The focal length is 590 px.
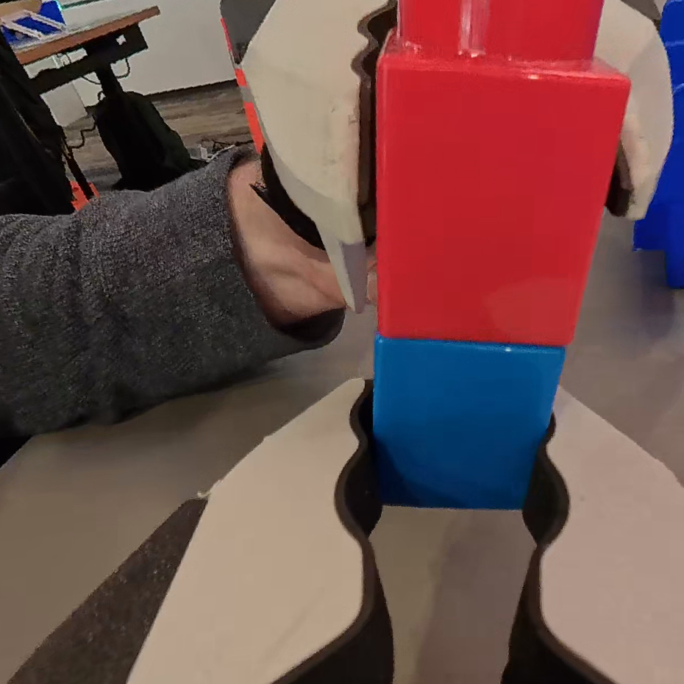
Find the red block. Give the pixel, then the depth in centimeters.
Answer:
(496, 193), 8.3 centimeters

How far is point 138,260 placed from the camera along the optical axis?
0.922ft

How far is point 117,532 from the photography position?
274 mm

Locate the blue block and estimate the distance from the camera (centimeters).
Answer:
(461, 421), 10.3 centimeters

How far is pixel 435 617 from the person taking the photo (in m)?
0.19

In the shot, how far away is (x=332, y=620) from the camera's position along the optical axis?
6.9 cm

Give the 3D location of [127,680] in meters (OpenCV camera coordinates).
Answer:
(-0.023, 0.038, 0.066)

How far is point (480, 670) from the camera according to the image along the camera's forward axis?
0.544 ft

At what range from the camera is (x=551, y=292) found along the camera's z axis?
0.290 ft

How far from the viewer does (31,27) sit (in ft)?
9.84

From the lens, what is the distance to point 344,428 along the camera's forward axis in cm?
10.8
